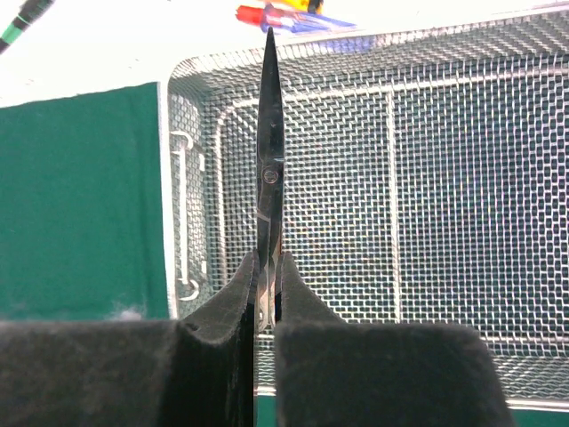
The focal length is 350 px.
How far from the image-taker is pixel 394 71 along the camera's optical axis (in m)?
0.29

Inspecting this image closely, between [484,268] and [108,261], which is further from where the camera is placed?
[108,261]

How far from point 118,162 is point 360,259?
0.24 metres

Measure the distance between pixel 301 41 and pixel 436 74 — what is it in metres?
0.12

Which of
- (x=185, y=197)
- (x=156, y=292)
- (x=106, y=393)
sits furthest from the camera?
(x=156, y=292)

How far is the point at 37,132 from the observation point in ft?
1.14

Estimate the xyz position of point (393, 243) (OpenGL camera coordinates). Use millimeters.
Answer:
(89, -23, -292)

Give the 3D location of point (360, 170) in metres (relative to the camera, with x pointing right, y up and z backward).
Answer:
(0.062, 0.039, -0.296)

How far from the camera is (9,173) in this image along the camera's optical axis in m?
0.36

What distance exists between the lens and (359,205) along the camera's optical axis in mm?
296

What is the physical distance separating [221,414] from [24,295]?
0.40 meters

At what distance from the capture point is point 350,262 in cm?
29.9

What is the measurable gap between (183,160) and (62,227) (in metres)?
0.18

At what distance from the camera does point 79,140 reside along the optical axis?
1.119 feet

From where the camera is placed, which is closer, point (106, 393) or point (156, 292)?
point (106, 393)

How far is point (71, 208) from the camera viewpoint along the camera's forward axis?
1.131 feet

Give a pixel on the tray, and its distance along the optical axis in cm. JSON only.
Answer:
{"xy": [444, 177], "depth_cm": 28.5}

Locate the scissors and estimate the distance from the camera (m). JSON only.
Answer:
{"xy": [270, 150], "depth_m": 0.127}

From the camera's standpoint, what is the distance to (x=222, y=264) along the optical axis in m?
0.32
